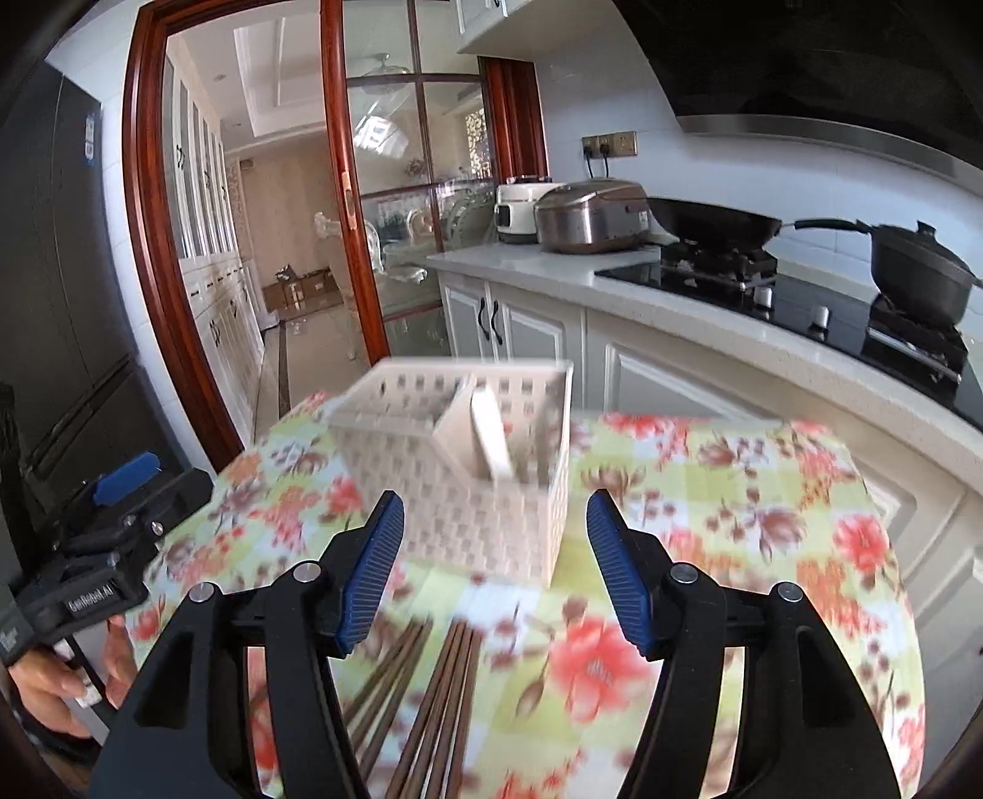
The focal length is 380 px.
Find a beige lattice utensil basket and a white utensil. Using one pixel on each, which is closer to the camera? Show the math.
Beige lattice utensil basket: at (404, 434), depth: about 21.2 cm
White utensil: at (486, 414), depth: about 26.4 cm
Compare the depths: 21.2 < 26.4
Closer: beige lattice utensil basket
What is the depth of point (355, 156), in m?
1.120
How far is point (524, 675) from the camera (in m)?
0.206
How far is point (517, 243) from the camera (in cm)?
127.9
